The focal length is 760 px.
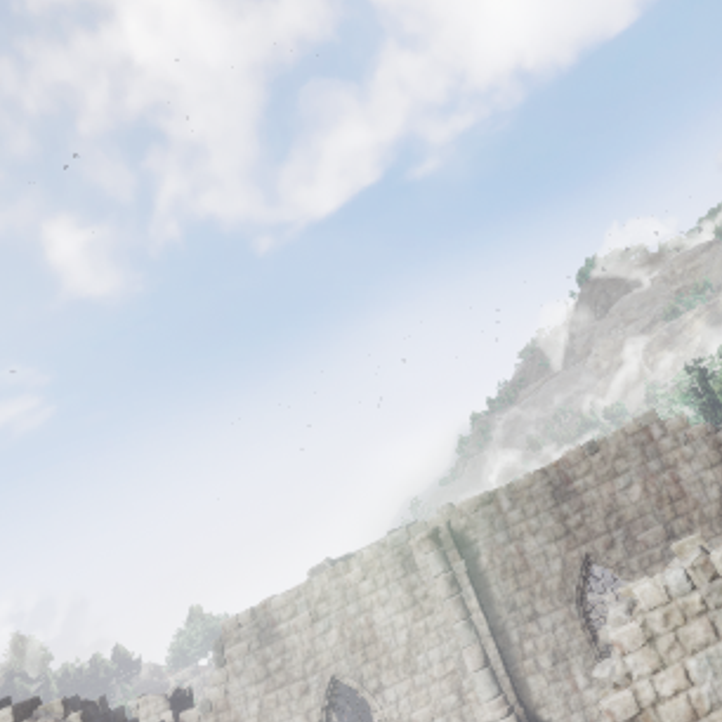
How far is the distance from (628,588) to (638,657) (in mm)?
1064

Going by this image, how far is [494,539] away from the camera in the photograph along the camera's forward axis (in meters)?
23.4

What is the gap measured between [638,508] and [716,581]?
9.69 metres

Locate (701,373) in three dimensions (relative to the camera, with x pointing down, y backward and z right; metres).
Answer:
(0.66, -50.16, 23.41)

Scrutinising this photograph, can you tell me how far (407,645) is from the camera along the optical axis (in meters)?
23.8

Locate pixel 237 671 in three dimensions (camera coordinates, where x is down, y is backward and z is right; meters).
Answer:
(9.10, -25.30, -3.53)

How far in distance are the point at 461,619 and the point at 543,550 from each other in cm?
304

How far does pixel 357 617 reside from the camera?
79.8 feet

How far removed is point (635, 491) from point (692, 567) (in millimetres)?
9697

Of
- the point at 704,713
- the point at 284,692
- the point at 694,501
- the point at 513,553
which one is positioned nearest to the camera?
the point at 704,713

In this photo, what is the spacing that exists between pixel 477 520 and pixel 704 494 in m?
6.62

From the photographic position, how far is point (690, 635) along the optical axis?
1283 centimetres

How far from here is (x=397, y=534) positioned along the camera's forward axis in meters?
24.2

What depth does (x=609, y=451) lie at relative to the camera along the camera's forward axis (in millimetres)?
22647

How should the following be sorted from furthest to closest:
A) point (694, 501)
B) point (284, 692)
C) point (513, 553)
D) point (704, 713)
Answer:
point (284, 692), point (513, 553), point (694, 501), point (704, 713)

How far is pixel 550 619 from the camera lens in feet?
74.3

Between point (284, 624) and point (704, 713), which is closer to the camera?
point (704, 713)

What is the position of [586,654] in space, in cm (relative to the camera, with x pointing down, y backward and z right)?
(797, -2221, 646)

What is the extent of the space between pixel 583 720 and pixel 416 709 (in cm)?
471

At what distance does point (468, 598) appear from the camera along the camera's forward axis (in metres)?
23.1

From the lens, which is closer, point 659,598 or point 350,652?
point 659,598

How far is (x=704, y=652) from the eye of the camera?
41.8 ft

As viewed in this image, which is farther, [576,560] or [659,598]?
[576,560]
